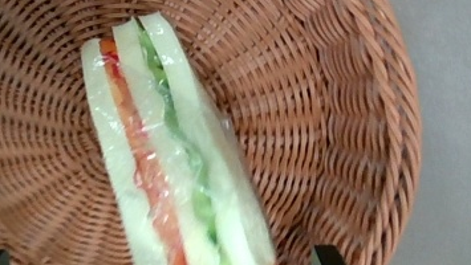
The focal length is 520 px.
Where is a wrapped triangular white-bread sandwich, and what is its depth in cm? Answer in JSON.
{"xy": [173, 186], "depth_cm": 20.8}
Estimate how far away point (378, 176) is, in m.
0.249
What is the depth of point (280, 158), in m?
0.288
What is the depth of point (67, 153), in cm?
28.9
